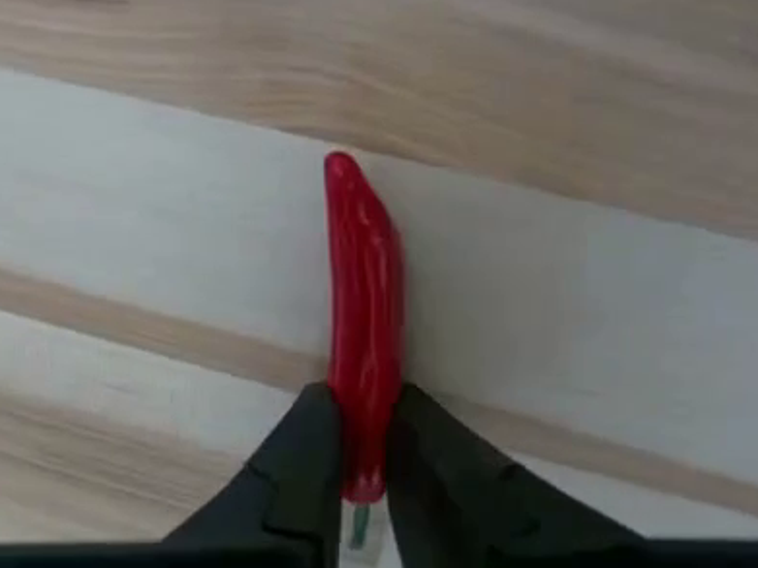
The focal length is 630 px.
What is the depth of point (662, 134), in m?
0.086
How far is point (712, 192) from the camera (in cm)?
8.7
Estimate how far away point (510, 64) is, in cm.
8.7
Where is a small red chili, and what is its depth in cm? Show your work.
Pixel: (363, 303)
Edge pixels: (363, 173), (367, 502)
Apparent size = √((367 - 363)² + (502 - 173)²) = 329 px
Physical size ≈ 5.2 cm
Depth = focal length · physical size / apparent size = 630 · 5.2 / 329 = 10.0 cm
